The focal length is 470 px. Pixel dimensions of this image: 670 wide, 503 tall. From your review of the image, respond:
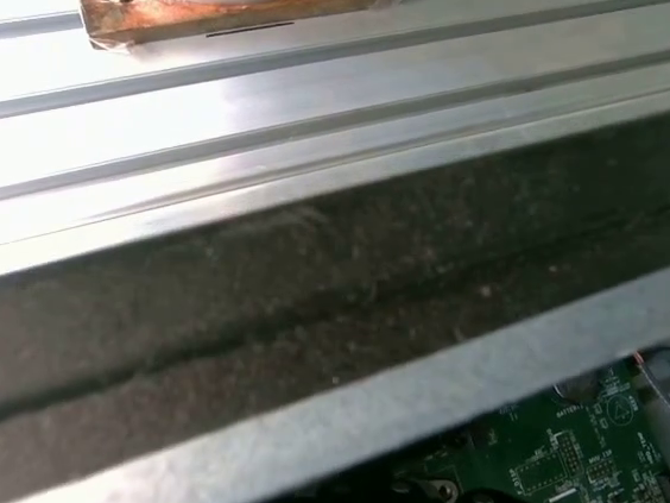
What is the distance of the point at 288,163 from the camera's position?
222 millimetres

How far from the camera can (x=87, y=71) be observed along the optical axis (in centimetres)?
21.7

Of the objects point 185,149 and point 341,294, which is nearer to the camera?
point 341,294

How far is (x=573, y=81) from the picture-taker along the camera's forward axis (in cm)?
26.2

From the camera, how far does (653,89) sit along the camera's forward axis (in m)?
0.270

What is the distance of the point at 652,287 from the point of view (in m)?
0.038

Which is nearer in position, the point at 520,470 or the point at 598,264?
the point at 598,264

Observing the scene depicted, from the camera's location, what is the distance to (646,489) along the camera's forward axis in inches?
7.38

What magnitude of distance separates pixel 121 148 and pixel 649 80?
0.288 meters

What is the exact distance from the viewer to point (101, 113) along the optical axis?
213mm

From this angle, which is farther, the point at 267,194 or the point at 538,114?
the point at 538,114

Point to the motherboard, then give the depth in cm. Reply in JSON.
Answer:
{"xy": [570, 453], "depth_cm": 18.6}

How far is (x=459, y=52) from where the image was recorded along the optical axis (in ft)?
0.833

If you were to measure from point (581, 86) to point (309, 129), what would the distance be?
15.7cm

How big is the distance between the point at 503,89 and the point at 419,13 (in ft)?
0.200

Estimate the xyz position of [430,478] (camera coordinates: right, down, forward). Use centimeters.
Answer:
(3.6, 8.6, 17.4)

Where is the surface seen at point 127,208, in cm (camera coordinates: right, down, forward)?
(-9.0, -1.9, 20.4)

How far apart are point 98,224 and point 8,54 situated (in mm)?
91
